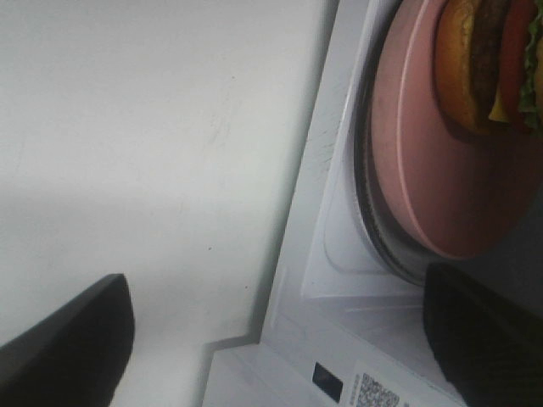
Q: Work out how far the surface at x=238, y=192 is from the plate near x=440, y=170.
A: 0.143 m
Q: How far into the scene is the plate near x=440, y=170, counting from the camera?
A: 0.300 m
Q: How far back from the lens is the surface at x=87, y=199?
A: 0.225 m
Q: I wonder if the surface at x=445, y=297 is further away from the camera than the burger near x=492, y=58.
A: nope
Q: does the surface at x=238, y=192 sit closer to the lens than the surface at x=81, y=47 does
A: nope
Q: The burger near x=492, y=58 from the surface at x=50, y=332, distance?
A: 0.252 m
